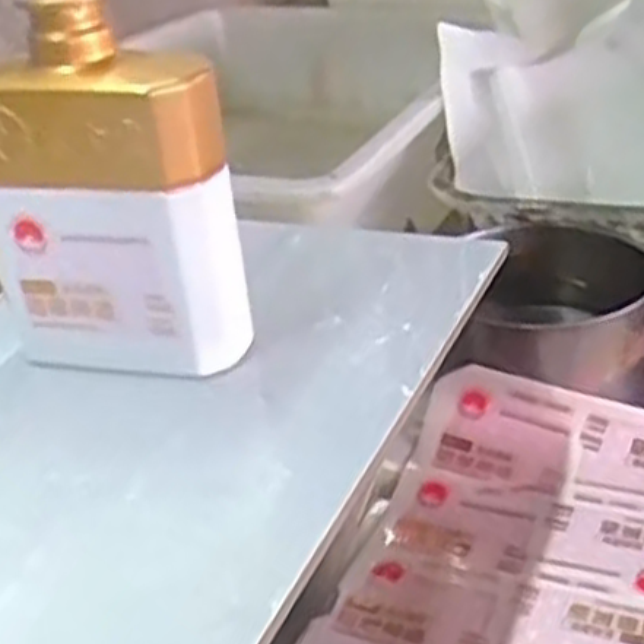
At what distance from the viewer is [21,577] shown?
1.812ft

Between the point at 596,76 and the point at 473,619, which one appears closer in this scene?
the point at 473,619

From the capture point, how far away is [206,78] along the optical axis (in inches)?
17.97

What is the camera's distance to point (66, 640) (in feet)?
1.833

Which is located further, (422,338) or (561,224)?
(561,224)

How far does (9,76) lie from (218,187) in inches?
3.80

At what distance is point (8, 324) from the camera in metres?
0.515

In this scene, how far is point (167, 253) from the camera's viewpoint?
1.511 feet

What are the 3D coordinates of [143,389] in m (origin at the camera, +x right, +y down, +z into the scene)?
(-0.084, 0.032, 0.514)

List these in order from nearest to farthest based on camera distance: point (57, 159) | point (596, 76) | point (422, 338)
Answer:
point (57, 159), point (422, 338), point (596, 76)

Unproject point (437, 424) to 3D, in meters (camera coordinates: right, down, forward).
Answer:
(0.066, 0.059, 0.615)

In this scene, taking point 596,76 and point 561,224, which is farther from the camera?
point 596,76

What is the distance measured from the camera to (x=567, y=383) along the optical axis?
1.977 ft

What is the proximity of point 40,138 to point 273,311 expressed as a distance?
5.62 inches

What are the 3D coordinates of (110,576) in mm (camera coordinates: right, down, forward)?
(-108, 130, 552)

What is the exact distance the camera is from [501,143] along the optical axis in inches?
31.64

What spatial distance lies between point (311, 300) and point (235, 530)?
0.121 metres

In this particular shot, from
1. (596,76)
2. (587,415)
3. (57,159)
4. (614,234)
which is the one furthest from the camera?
(596,76)

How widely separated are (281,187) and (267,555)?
9.61 inches

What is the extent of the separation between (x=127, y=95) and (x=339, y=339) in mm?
148

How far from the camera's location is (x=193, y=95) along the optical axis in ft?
1.476

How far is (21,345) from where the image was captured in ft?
1.693

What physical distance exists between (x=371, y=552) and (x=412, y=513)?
0.036 m
